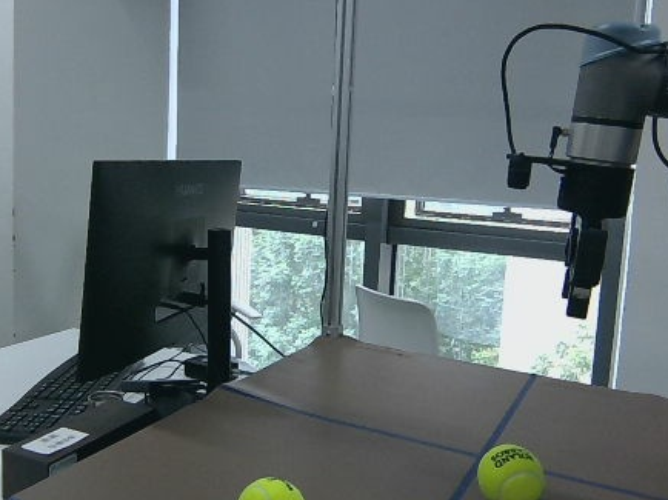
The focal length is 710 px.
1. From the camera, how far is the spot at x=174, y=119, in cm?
288.5 cm.
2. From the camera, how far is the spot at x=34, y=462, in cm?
88.4 cm.
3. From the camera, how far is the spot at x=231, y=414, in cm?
99.1 cm.
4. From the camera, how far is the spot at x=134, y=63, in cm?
265.2 cm.
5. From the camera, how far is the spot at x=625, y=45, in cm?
75.8 cm.
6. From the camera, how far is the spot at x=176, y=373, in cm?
136.9 cm.
